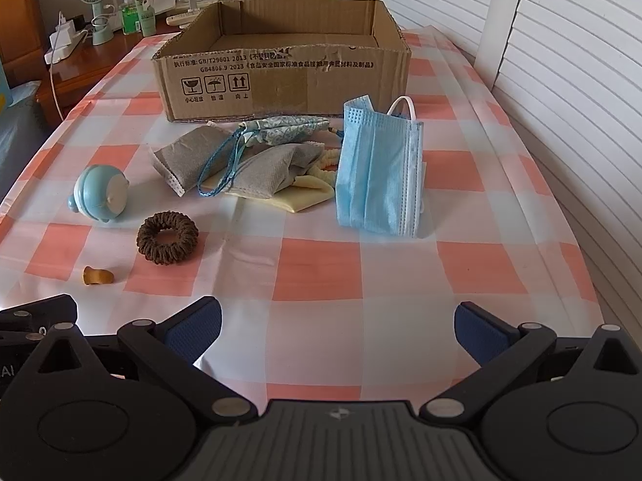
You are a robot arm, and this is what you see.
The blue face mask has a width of 0.063 metres.
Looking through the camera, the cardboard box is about 0.308 metres away.
